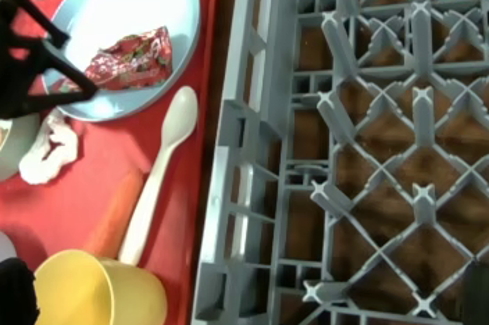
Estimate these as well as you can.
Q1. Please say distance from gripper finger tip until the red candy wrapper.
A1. 34.7cm in a straight line.

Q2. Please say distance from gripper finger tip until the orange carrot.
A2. 30.0cm in a straight line.

